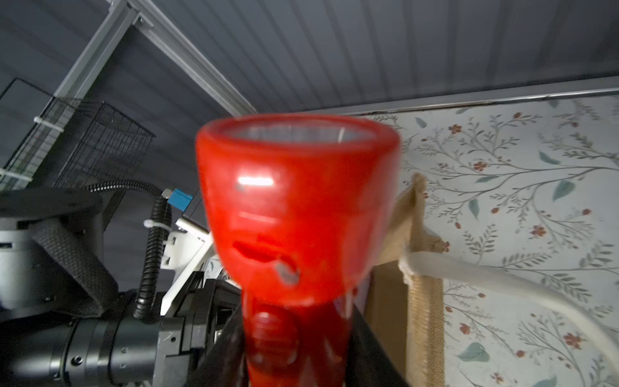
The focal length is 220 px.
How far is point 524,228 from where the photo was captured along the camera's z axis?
0.291 meters

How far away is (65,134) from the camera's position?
0.396m

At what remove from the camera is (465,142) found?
36.5 centimetres

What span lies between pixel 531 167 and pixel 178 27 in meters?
0.703

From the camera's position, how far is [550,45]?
299 millimetres

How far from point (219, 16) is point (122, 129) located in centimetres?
29.6

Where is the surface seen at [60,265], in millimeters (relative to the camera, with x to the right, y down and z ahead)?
(-141, 42, 127)

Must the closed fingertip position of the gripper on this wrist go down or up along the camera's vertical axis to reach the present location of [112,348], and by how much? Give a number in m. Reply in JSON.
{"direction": "down", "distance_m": 0.046}

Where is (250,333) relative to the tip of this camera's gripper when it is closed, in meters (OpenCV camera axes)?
(-0.015, -0.011, -0.031)

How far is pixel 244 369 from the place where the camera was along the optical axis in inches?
2.92

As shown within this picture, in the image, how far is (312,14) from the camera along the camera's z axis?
365mm

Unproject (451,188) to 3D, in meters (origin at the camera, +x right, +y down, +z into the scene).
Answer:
(0.246, -0.002, 0.351)

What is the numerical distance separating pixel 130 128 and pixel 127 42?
16.5cm

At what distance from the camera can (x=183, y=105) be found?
55.6 centimetres

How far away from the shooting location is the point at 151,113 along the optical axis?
50.6cm

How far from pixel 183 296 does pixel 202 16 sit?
1.644ft

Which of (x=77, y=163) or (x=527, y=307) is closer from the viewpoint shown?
(x=527, y=307)

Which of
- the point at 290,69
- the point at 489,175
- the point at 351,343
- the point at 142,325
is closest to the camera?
the point at 351,343

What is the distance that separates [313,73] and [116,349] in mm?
500

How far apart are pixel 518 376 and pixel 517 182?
22.8 cm

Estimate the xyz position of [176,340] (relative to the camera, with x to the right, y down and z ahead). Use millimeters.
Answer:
(-76, 86, 132)

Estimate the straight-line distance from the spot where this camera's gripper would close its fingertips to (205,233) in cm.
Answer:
10.9

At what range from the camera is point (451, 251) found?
32.2 centimetres

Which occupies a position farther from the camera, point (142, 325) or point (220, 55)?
point (220, 55)

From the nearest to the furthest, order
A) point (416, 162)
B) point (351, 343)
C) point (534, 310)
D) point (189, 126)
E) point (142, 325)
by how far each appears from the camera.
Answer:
point (351, 343) → point (142, 325) → point (534, 310) → point (416, 162) → point (189, 126)

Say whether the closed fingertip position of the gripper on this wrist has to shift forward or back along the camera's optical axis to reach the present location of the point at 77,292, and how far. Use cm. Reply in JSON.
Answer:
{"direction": "forward", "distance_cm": 4.2}
